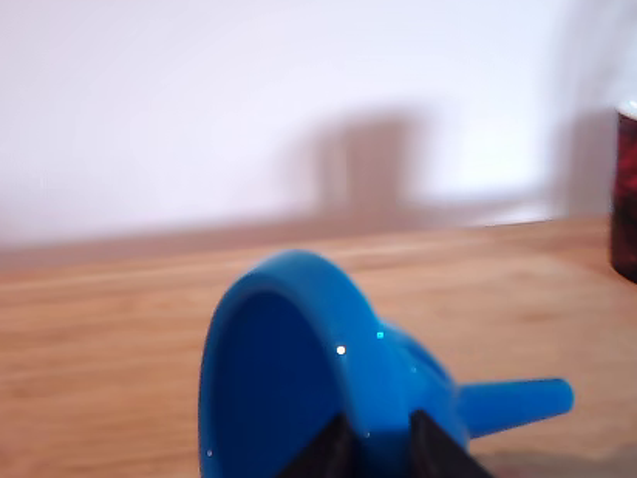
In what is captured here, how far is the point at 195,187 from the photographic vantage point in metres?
0.533

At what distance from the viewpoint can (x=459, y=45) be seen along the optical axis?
0.510 metres

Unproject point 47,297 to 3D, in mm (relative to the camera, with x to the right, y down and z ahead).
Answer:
(-139, 31, 370)

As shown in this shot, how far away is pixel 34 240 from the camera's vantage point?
0.540 meters

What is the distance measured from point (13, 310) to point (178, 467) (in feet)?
0.553

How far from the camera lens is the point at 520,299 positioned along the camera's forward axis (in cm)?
32.5

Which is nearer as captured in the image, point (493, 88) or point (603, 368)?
point (603, 368)

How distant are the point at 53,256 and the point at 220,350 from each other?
16.17 inches

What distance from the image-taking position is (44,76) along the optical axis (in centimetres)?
49.5

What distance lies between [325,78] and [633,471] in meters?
0.366

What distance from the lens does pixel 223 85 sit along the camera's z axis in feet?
1.664

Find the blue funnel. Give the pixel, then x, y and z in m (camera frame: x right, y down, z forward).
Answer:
(302, 415), at (-0.004, 0.045, 0.176)

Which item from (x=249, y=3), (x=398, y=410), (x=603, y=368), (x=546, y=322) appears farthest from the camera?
(x=249, y=3)

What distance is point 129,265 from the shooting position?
0.404 m

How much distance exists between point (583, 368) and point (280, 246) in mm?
323

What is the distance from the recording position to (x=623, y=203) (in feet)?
1.060

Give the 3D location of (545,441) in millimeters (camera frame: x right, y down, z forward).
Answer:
(77, 69, 229)

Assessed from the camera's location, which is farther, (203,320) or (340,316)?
(203,320)
